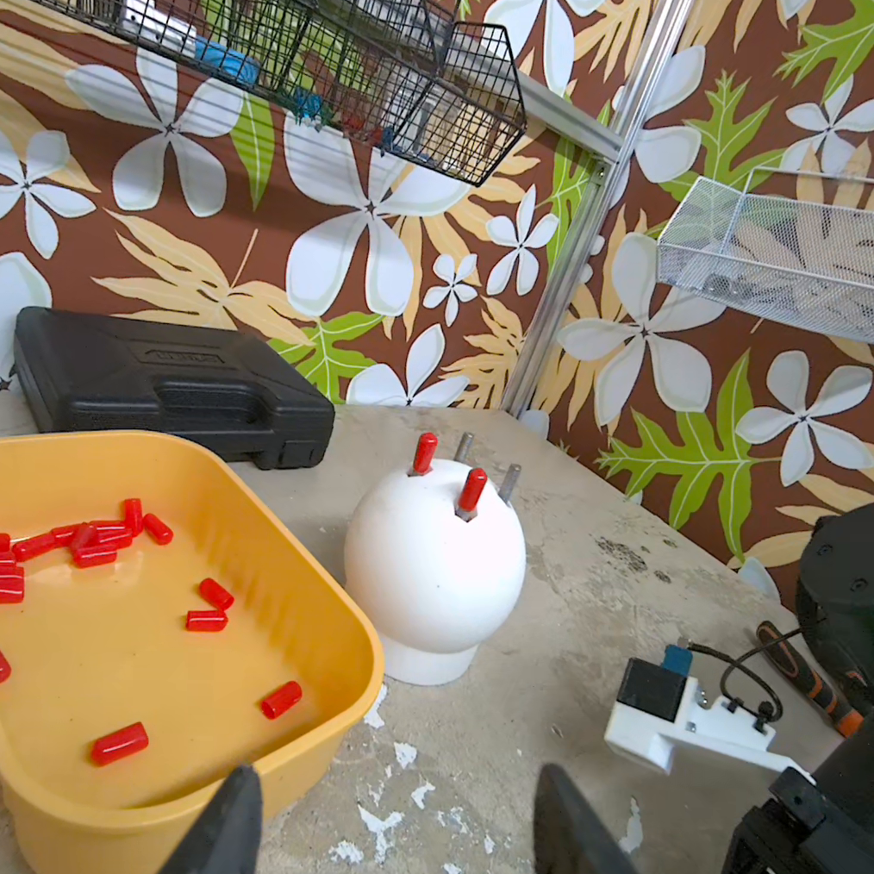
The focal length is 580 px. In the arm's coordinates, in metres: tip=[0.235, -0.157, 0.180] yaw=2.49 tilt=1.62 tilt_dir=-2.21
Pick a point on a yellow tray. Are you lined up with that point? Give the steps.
Yellow tray: at (107, 658)
Spot straight below the gripper: below the picture
Offset right in the picture ≈ -0.110 m
Offset up in the picture ≈ 0.175 m
Picture right, in the arm's axes = (cos(yaw), sin(yaw)) = (cos(2.49), sin(2.49)) = (-0.795, 0.606)
Picture up, in the arm's axes = (-sin(yaw), cos(yaw)) = (-0.606, -0.795)
Move = offset right · picture right + offset up · picture up = -0.110 · (-0.795, 0.606) + 0.175 · (-0.606, -0.795) = (-0.019, -0.206) m
Goal = tip + move = (0.235, -0.157) + (-0.019, -0.206) = (0.216, -0.363) m
Length of the move = √((-0.019)² + (-0.206)²) = 0.207 m
Lined up (within 0.02 m)? 0.207 ≥ 0.02, so no
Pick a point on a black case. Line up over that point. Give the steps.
Black case: at (107, 374)
Spot straight below the gripper: below the picture
Offset right in the picture ≈ -0.204 m
Offset up in the picture ≈ 0.366 m
Picture right, in the arm's axes = (cos(yaw), sin(yaw)) = (cos(2.49), sin(2.49)) = (-0.795, 0.606)
Picture up, in the arm's axes = (-sin(yaw), cos(yaw)) = (-0.606, -0.795)
Move = offset right · picture right + offset up · picture up = -0.204 · (-0.795, 0.606) + 0.366 · (-0.606, -0.795) = (-0.060, -0.415) m
Goal = tip + move = (0.235, -0.157) + (-0.060, -0.415) = (0.175, -0.572) m
Length of the move = √((-0.060)² + (-0.415)²) = 0.419 m
Lined up already (within 0.02 m)? 0.419 ≥ 0.02, so no
